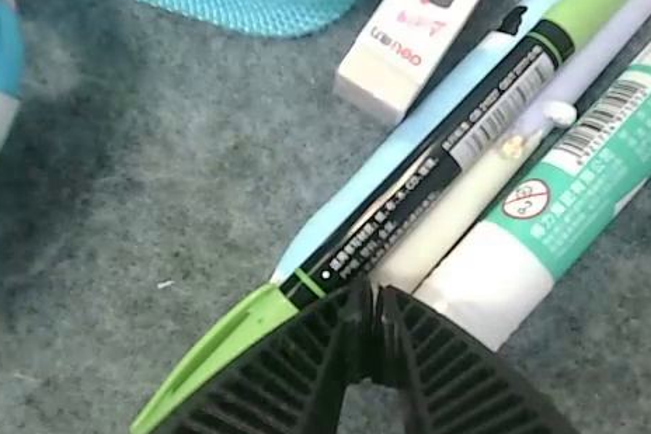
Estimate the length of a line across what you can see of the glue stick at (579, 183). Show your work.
Real size ≈ 1.9 cm
Edge pixels: (545, 153), (615, 216)
Size in the image = sqrt((615 - 545)^2 + (216 - 153)^2) = 94 px
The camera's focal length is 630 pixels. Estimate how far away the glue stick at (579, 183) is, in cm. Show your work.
Depth = focal length * real size / size in the image = 630 * 1.9 / 94 = 12.7 cm
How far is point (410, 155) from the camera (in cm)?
12.3
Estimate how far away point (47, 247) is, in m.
0.13
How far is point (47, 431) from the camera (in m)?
0.12
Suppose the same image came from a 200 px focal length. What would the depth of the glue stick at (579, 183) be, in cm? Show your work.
Depth = focal length * real size / size in the image = 200 * 1.9 / 94 = 4.0 cm
